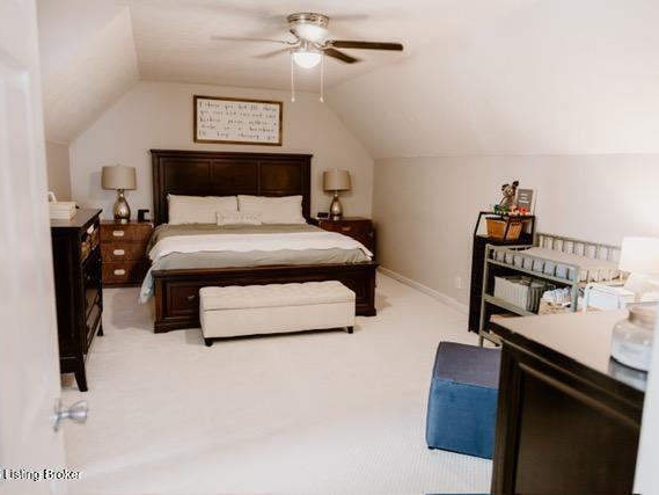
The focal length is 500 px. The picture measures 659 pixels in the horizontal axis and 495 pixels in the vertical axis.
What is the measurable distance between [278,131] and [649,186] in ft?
14.0

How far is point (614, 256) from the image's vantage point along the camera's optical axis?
335 centimetres

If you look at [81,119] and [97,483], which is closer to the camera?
[97,483]

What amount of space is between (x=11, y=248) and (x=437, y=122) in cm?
442

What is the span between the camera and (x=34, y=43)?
983 mm

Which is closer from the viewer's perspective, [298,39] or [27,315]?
[27,315]

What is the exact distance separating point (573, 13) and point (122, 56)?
3.37 meters

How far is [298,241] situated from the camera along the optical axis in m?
4.53

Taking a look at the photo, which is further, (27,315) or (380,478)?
(380,478)

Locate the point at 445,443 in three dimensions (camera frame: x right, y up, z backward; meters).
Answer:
(0.57, -0.96, -2.45)

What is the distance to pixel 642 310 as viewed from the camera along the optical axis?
111 centimetres

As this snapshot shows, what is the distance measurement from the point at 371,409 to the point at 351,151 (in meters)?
4.44

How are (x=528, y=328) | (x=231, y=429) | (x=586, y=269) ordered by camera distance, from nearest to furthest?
1. (x=528, y=328)
2. (x=231, y=429)
3. (x=586, y=269)

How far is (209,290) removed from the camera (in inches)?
155

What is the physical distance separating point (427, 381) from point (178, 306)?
2.09 meters

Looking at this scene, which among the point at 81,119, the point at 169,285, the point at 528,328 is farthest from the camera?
the point at 81,119

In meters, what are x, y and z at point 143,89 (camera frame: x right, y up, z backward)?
(-2.15, 1.81, -5.74)

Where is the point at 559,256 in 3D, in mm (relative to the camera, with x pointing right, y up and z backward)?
(1597, -64, -3463)

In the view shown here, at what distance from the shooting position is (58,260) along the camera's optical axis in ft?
9.34

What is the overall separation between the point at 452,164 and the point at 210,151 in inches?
113

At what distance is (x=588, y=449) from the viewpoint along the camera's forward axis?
1.08m

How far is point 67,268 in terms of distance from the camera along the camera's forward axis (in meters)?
2.87

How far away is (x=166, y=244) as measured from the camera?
424 cm
